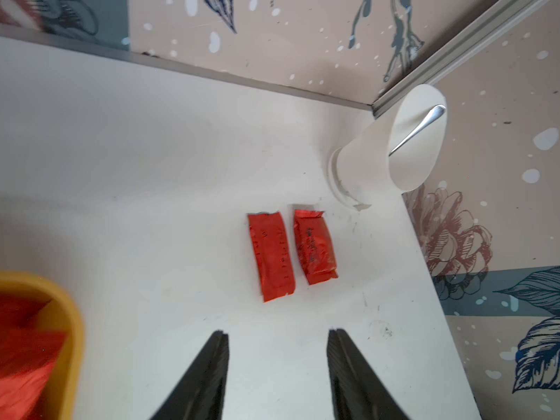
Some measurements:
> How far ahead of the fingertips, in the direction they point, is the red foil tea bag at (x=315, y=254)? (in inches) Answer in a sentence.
The fingertips would come level with the red foil tea bag at (x=315, y=254) after a forward move of 8.3 inches.
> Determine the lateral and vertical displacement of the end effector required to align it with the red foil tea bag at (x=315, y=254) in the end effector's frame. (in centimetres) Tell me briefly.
The gripper should go 5.1 centimetres right and 12.5 centimetres down.
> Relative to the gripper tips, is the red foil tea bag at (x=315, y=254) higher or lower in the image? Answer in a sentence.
In the image, the red foil tea bag at (x=315, y=254) appears higher than the gripper tips.
